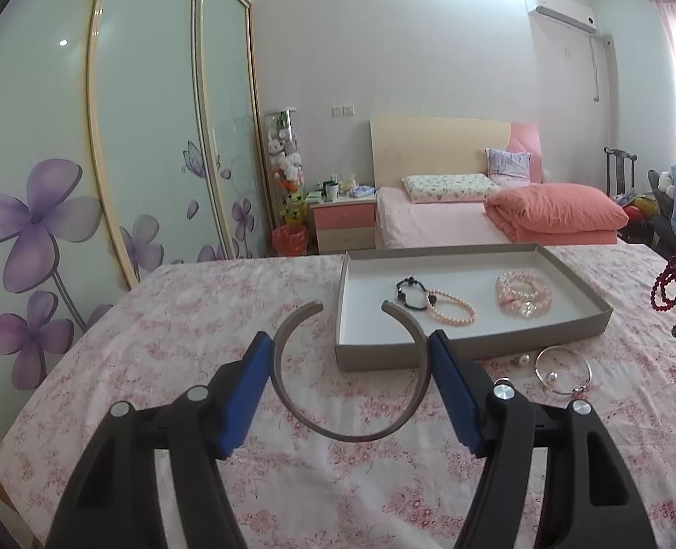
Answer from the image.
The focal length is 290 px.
Operator: Would you say the surface at column 485, row 318 lies more than 0.41 m from where the camera is? Yes or no?
Robot: no
Operator: Would you say the surface at column 272, row 155 lies more than 3 m from where the camera is? Yes or no?
Robot: no
Operator: Would you say the surface at column 262, row 233 lies more than 4.9 m from where the camera is? Yes or no?
Robot: no
Operator: Would you say the surface at column 169, row 198 lies more than 2 m from where the camera is? Yes or no?
Robot: no
Operator: Would you say the surface at column 363, row 112 lies more than 0.96 m from where the camera is? Yes or no?
Robot: yes
Operator: Would you say the surface at column 458, row 43 lies more than 3 m from where the camera is? Yes or no?
Robot: no
Operator: How much distance lies between the surface at column 169, row 198 and the surface at column 272, row 155, point to point? Tell me briefly.
Robot: Around 1.08 m, point to point.
Operator: Distance from camera to the surface at column 264, row 119: does it exceed 3.1 m? Yes or no?
Robot: no
